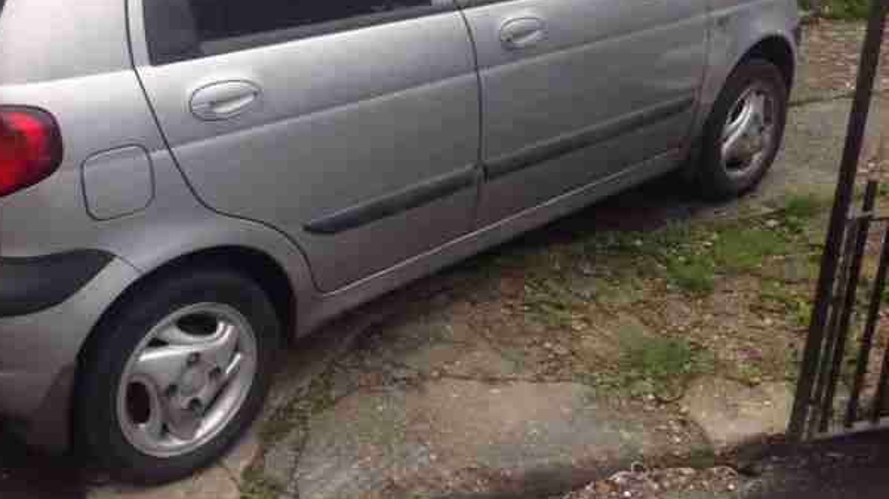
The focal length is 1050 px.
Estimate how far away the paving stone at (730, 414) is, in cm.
307.4
